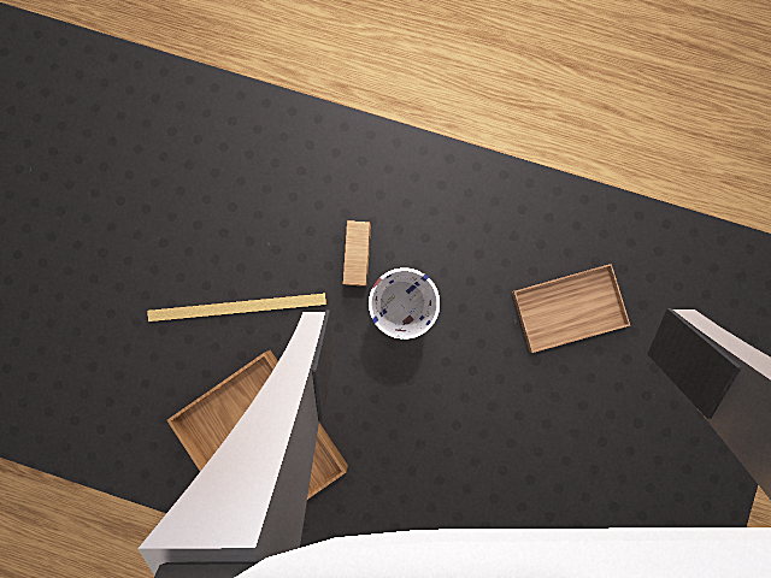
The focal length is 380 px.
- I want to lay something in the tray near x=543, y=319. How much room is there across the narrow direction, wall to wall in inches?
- 3.1 inches.
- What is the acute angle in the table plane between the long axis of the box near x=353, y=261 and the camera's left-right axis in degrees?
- 86 deg.
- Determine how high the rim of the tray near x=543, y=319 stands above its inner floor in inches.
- 0.3 inches.
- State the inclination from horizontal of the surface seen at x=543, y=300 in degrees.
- 0 deg.
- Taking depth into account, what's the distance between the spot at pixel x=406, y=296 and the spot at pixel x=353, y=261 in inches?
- 3.3 inches.
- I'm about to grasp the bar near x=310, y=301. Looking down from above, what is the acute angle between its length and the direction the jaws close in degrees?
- 5 deg.
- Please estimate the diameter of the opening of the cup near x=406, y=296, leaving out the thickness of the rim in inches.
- 2.8 inches.
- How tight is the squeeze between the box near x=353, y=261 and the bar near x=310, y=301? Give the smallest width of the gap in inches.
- 1.1 inches.
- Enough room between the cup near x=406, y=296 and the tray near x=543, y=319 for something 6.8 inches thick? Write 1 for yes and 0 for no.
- 0
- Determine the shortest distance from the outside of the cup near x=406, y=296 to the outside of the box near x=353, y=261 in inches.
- 0.7 inches.
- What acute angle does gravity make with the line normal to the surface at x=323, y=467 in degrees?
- 0 deg.
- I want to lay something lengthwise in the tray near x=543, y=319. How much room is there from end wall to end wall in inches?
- 5.0 inches.
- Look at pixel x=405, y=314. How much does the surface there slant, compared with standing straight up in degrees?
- 90 deg.
